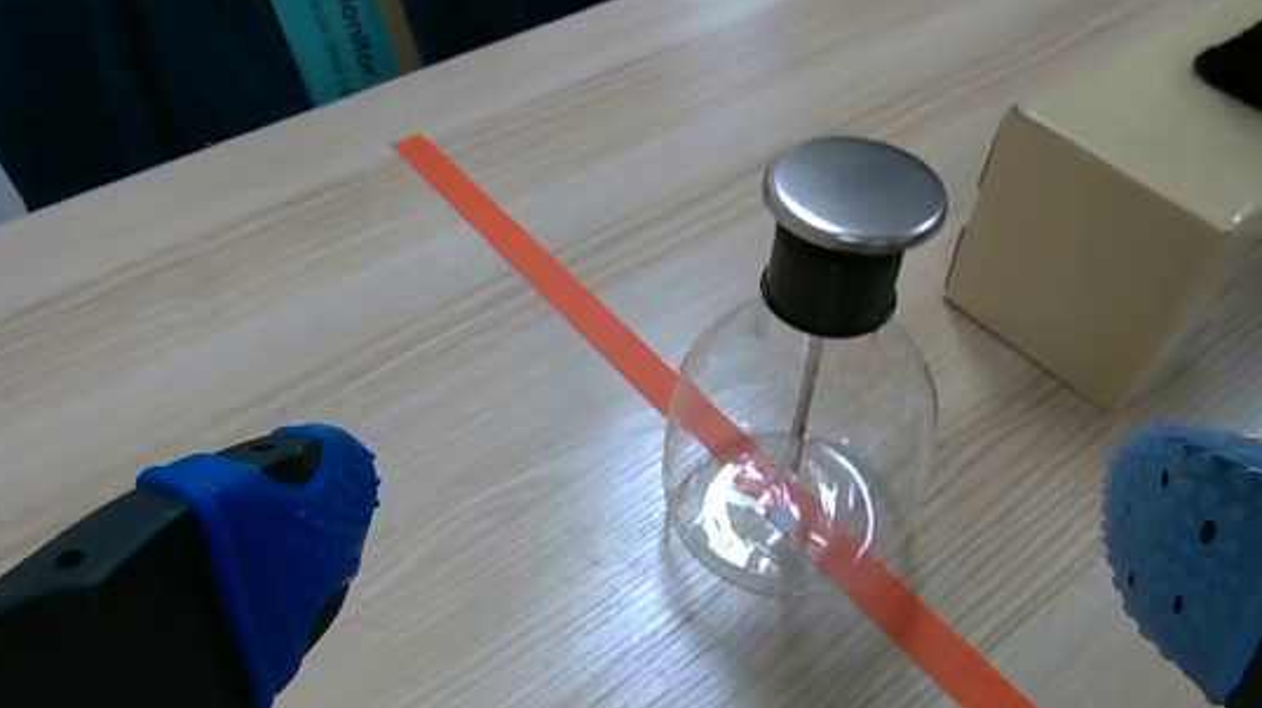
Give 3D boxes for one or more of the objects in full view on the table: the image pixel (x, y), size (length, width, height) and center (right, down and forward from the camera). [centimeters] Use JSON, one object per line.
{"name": "clear glass bottle", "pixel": [803, 411], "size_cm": [8.4, 5.4, 15.5], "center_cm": [5.5, 1.6, 29.4]}

